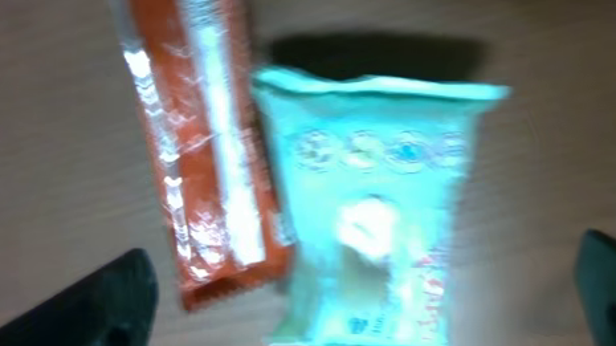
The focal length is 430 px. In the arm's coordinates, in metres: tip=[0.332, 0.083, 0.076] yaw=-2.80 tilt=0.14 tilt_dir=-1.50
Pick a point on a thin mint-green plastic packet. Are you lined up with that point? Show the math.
Thin mint-green plastic packet: at (371, 135)
Going straight down, the gripper lands at: (348, 184)
Gap right in the picture ≈ 0.008 m
Gap up in the picture ≈ 0.015 m
Picture right, in the arm's axes = (cos(yaw), sin(yaw)) = (cos(-2.80), sin(-2.80)) = (-0.942, -0.335)
Picture up, in the arm's axes = (-sin(yaw), cos(yaw)) = (0.335, -0.942)
Move = gap right · picture right + gap up · picture up = 0.008 · (-0.942, -0.335) + 0.015 · (0.335, -0.942) = (-0.003, -0.017) m
Goal = tip + move = (0.332, 0.083) + (-0.003, -0.017) = (0.329, 0.066) m
Length of the move = √((-0.003)² + (-0.017)²) = 0.017 m
Lined up (within 0.02 m)? 0.017 < 0.02, so yes
